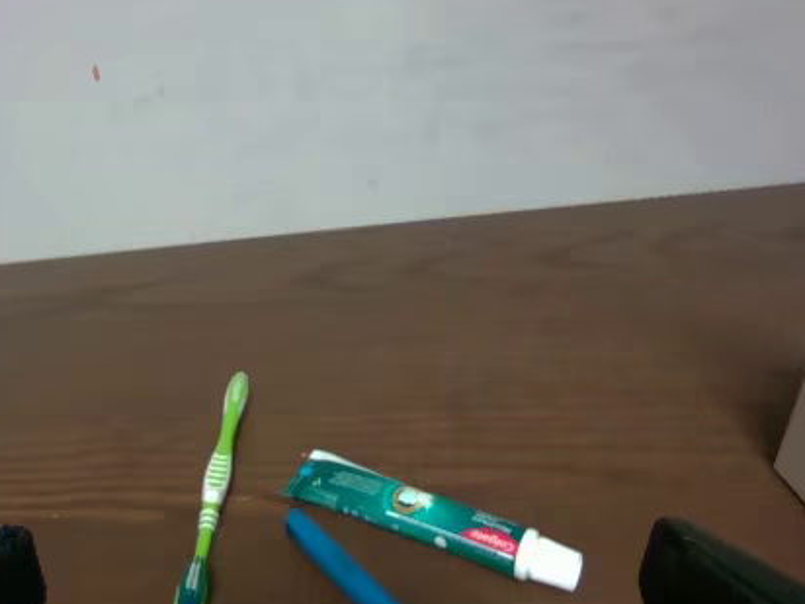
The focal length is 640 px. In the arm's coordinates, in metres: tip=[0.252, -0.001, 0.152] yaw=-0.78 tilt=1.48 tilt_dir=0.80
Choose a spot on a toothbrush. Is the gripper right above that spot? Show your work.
Toothbrush: pixel (192, 589)
Where the gripper would land: below the image
Error right in the image ≈ -0.071 m
Error up in the image ≈ 0.111 m
Image right, in the arm's axes = (cos(yaw), sin(yaw)) = (cos(-0.78), sin(-0.78)) = (0.711, -0.703)
Image up, in the arm's axes = (-sin(yaw), cos(yaw)) = (0.703, 0.711)
Move = error right · image right + error up · image up = -0.071 · (0.711, -0.703) + 0.111 · (0.703, 0.711) = (0.028, 0.129) m
Target = tip + move = (0.252, -0.001) + (0.028, 0.129) = (0.280, 0.128) m
Distance to move = √(0.028² + 0.129²) = 0.132 m
Lined up (within 0.02 m)? 0.132 ≥ 0.02, so no
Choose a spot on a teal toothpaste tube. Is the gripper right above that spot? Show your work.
Teal toothpaste tube: pixel (335, 483)
Where the gripper would land: below the image
Error right in the image ≈ -0.008 m
Error up in the image ≈ 0.166 m
Image right, in the arm's axes = (cos(yaw), sin(yaw)) = (cos(-0.78), sin(-0.78)) = (0.711, -0.703)
Image up, in the arm's axes = (-sin(yaw), cos(yaw)) = (0.703, 0.711)
Move = error right · image right + error up · image up = -0.008 · (0.711, -0.703) + 0.166 · (0.703, 0.711) = (0.111, 0.124) m
Target = tip + move = (0.252, -0.001) + (0.111, 0.124) = (0.363, 0.123) m
Distance to move = √(0.111² + 0.124²) = 0.166 m
Lined up (within 0.02 m)? 0.166 ≥ 0.02, so no
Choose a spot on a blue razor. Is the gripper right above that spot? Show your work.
Blue razor: pixel (323, 550)
Where the gripper would land: below the image
Error right in the image ≈ -0.014 m
Error up in the image ≈ 0.125 m
Image right, in the arm's axes = (cos(yaw), sin(yaw)) = (cos(-0.78), sin(-0.78)) = (0.711, -0.703)
Image up, in the arm's axes = (-sin(yaw), cos(yaw)) = (0.703, 0.711)
Move = error right · image right + error up · image up = -0.014 · (0.711, -0.703) + 0.125 · (0.703, 0.711) = (0.078, 0.099) m
Target = tip + move = (0.252, -0.001) + (0.078, 0.099) = (0.330, 0.098) m
Distance to move = √(0.078² + 0.099²) = 0.126 m
Lined up (within 0.02 m)? 0.126 ≥ 0.02, so no
